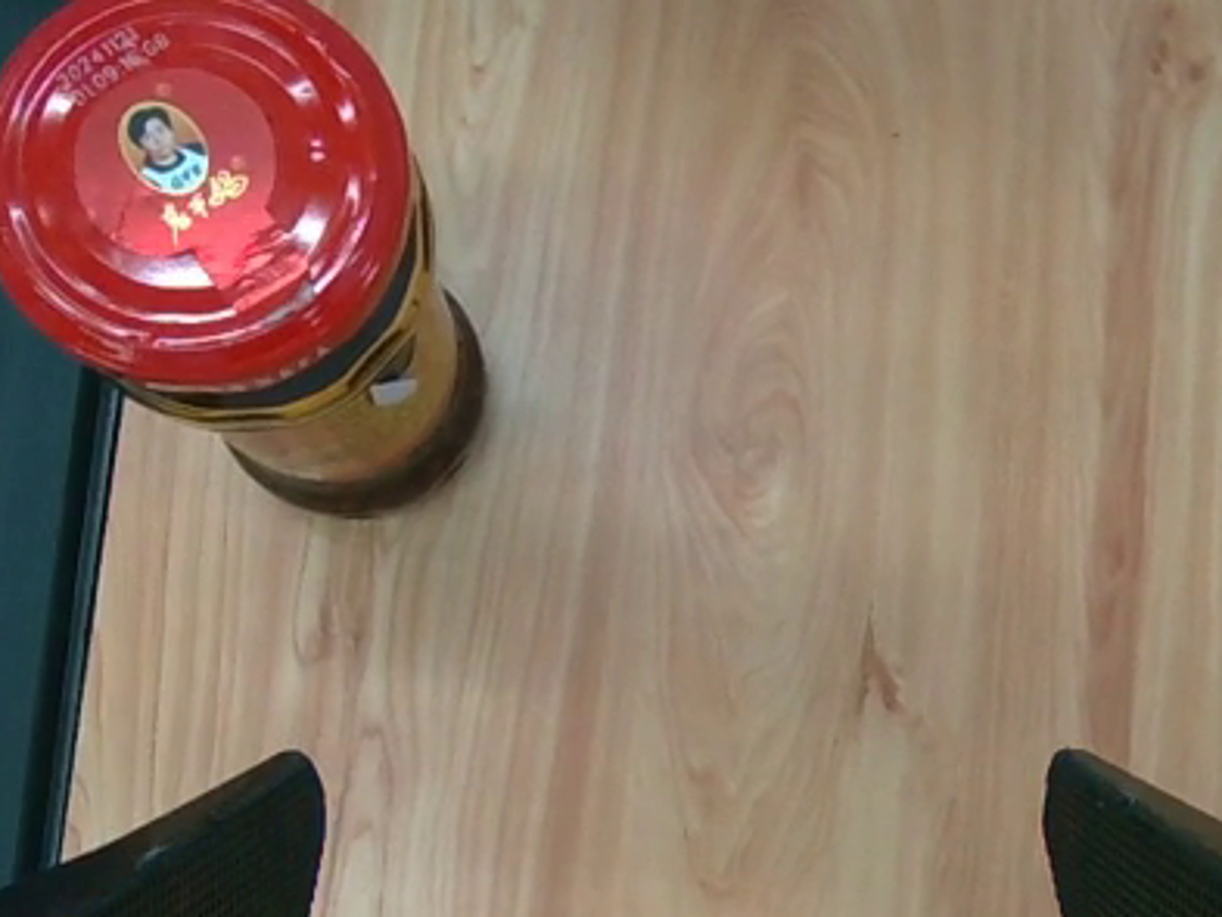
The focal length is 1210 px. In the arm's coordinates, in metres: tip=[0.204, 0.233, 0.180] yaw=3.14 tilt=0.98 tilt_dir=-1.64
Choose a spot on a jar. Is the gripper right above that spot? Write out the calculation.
Jar: at (197, 181)
Spot straight below the gripper: (627, 783)
Offset right in the image ≈ -0.071 m
Offset up in the image ≈ 0.092 m
Image right, in the arm's axes = (cos(yaw), sin(yaw)) = (cos(3.14), sin(3.14)) = (-1.000, 0.002)
Image up, in the arm's axes = (-sin(yaw), cos(yaw)) = (-0.002, -1.000)
Move = offset right × image right + offset up × image up = -0.071 × (-1.000, 0.002) + 0.092 × (-0.002, -1.000) = (0.071, -0.092) m
Target = tip + move = (0.204, 0.233) + (0.071, -0.092) = (0.275, 0.141) m
Length of the move = √(0.071² + (-0.092)²) = 0.116 m
Lined up (within 0.02 m)? 0.116 ≥ 0.02, so no
